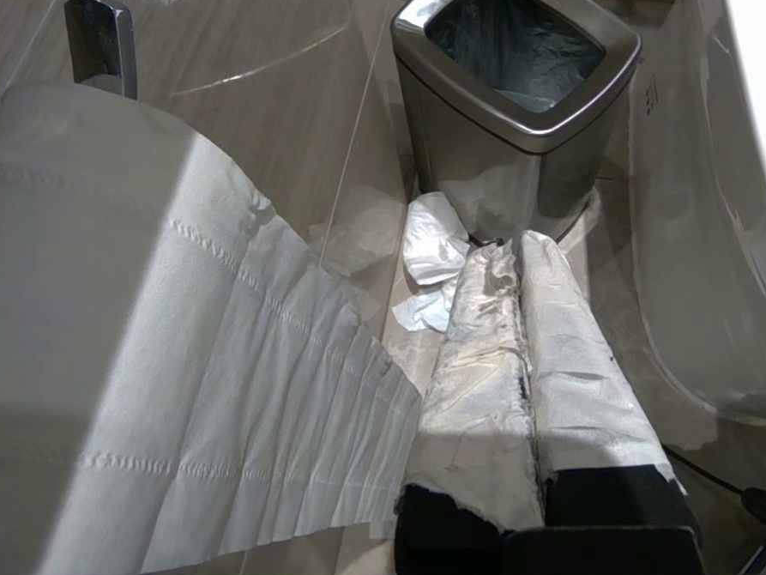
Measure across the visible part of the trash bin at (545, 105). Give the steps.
Actual span: about 22.7 cm
Edges: (405, 105), (624, 105)
Span in pixels = 624 - 405 = 219 px
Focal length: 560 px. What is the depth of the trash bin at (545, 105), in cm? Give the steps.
Depth = focal length * actual span / span in pixels = 560 * 22.7 / 219 = 58.0 cm
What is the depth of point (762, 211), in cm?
34.8
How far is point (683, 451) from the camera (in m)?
0.680
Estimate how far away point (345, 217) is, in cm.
50.9
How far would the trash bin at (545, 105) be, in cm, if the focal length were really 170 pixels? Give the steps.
Depth = focal length * actual span / span in pixels = 170 * 22.7 / 219 = 17.6 cm
